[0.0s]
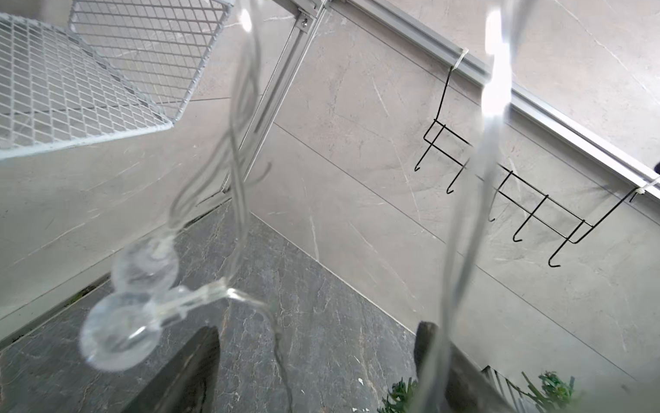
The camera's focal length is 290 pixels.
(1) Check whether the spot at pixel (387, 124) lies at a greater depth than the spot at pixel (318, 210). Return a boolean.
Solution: False
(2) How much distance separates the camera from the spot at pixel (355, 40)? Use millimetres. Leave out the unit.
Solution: 548
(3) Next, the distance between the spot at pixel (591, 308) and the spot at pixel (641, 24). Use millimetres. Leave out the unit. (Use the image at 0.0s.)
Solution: 494
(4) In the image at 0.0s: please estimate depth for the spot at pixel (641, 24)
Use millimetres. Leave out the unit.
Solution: 455
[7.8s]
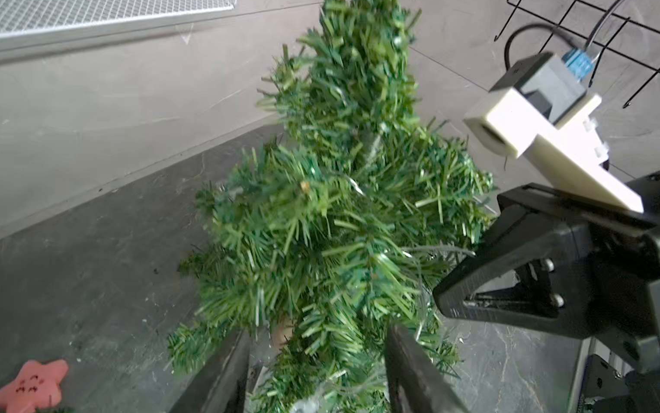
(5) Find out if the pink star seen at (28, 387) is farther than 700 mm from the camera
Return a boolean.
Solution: False
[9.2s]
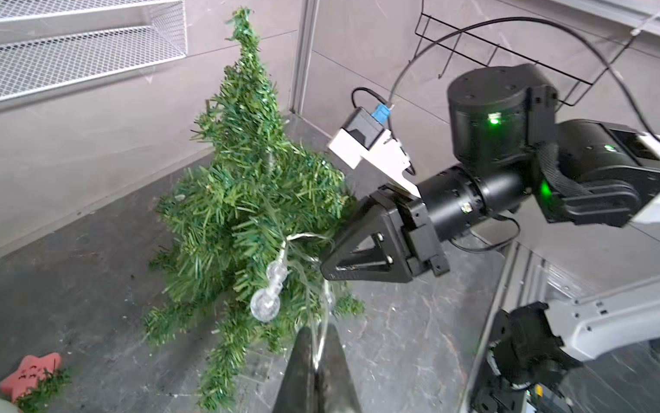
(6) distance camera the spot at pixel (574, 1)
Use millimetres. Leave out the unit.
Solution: 462
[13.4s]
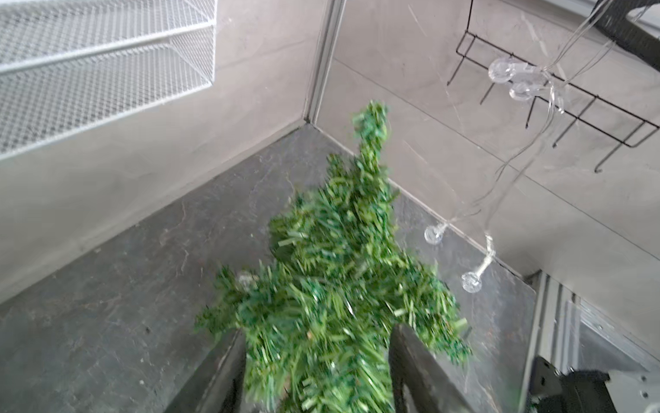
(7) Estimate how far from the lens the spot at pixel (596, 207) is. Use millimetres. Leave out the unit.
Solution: 605
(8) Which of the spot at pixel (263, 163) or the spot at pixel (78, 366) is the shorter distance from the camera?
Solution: spot at pixel (78, 366)
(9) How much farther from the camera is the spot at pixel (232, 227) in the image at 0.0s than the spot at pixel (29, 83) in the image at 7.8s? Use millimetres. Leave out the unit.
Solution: 250
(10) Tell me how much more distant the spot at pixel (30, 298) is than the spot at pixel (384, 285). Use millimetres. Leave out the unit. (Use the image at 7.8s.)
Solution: 215
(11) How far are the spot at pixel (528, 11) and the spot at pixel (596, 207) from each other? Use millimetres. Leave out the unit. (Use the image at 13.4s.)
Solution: 384
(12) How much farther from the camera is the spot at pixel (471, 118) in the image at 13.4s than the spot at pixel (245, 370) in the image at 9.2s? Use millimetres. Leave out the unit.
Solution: 193
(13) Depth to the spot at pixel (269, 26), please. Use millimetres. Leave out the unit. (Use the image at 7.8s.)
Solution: 554
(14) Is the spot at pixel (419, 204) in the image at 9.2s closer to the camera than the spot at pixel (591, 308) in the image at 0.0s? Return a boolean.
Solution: True
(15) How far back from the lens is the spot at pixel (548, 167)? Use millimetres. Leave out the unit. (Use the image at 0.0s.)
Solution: 556
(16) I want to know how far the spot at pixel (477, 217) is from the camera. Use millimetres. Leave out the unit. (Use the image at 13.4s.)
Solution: 773
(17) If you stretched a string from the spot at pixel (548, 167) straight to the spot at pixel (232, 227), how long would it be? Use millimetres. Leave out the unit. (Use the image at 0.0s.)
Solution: 618
